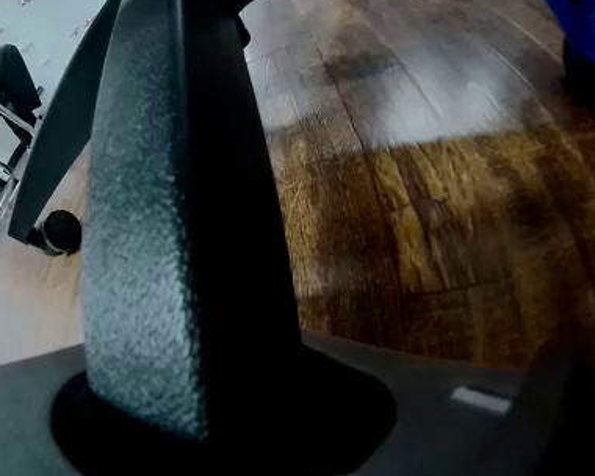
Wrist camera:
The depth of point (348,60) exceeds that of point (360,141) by 3.4 cm.
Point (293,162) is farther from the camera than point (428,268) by 4.6 cm.
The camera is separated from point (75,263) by 21.7 cm.
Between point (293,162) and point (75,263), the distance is 29.7 cm.
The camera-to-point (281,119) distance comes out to 19.4 cm.
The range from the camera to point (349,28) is 21.8 cm.
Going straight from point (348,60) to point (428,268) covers 19.8 cm.
